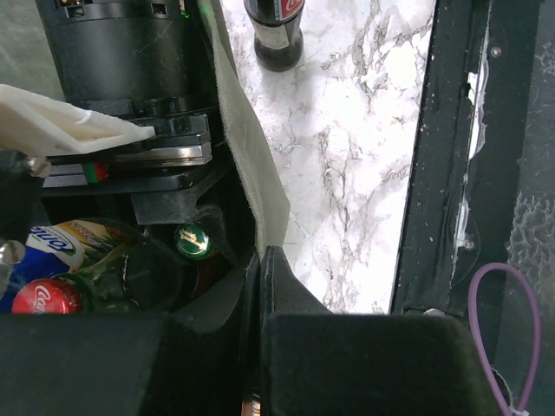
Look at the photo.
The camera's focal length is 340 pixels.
Tell me how far into the scene the black rail at pixel (442, 156) sits, measured from the camera.
(a) 0.415m
(b) 0.786m
a
Tell me how far into the scene the spot at pixel (306, 264) sits, measured from the camera.
(a) 0.281m
(b) 0.417m
b
Tell me how far into the scene the spot at pixel (389, 99) sits, measured from the camera.
(a) 0.423m
(b) 0.897m
a
Tell me how far into the scene the spot at pixel (107, 156) sits, measured from the camera.
(a) 0.118m
(b) 0.237m
(c) 0.059m
a
